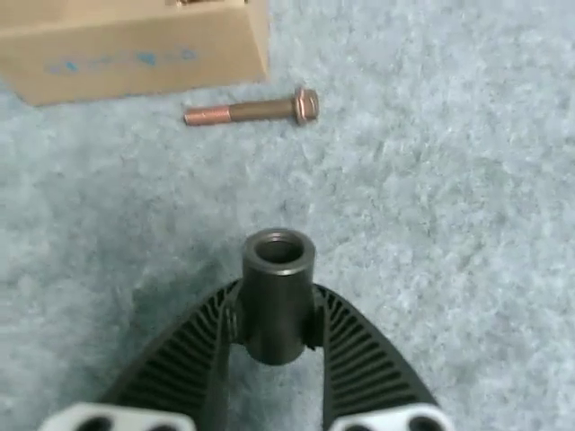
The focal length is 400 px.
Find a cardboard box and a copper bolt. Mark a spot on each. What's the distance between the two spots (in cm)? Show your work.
Cardboard box: at (136, 63), depth ≈ 22.2 cm
Copper bolt: at (252, 109), depth ≈ 21.9 cm
Difference in the image plane ≈ 6.9 cm
Depth difference = 22.2 - 21.9 = 0.3 cm
Distance = √(difference in the image plane² + depth difference²) = √(6.9² + 0.3²) = 6.9 cm
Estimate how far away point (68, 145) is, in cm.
23.6
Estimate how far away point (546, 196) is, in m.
0.182
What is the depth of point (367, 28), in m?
0.243
